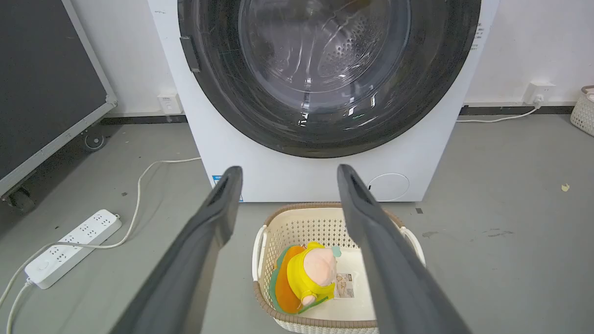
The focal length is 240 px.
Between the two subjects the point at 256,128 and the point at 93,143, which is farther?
the point at 93,143

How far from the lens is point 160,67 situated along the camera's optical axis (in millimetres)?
1040

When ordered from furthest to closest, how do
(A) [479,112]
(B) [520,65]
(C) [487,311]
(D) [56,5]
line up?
1. (A) [479,112]
2. (B) [520,65]
3. (D) [56,5]
4. (C) [487,311]

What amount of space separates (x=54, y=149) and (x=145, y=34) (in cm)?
56.4

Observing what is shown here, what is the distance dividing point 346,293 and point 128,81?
1.26 meters

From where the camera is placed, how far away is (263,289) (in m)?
0.45

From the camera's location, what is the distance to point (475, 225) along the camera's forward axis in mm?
672

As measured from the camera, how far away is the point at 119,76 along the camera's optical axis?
1.07 meters

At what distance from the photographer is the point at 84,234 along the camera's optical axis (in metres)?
0.68

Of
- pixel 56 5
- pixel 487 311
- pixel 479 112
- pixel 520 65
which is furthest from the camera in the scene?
pixel 479 112

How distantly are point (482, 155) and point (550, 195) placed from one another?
23.4cm

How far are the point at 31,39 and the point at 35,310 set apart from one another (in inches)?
32.86

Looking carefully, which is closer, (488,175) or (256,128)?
(256,128)

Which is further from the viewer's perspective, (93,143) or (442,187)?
(93,143)

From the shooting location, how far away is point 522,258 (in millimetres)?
589

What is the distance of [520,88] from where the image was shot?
1.02 m

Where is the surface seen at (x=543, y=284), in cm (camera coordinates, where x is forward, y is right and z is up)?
(53.9, 57.7, -27.6)

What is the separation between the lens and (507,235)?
25.20 inches

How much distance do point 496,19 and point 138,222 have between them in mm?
1448

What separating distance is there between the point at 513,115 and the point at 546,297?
2.951 feet

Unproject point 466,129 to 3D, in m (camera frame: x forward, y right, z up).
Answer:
(1.027, 0.737, 0.163)

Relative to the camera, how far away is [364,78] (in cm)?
49.6

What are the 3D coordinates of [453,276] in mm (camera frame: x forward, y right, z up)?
(569, 371, -262)
